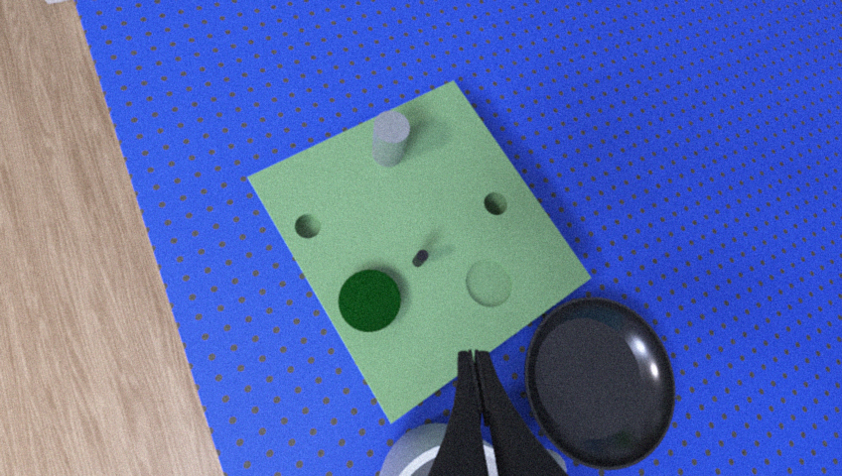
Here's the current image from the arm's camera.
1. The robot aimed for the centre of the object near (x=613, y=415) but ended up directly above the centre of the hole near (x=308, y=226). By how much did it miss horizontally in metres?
0.246 m.
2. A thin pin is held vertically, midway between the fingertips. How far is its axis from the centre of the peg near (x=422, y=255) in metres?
0.056 m.
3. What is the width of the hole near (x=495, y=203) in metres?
0.018 m.
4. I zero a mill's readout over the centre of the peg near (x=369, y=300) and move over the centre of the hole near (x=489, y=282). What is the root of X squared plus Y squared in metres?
0.085 m.
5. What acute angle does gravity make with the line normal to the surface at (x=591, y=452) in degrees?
45 deg.
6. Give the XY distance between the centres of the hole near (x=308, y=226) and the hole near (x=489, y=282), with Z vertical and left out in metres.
0.132 m.
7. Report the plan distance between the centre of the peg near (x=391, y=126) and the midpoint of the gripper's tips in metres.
0.139 m.
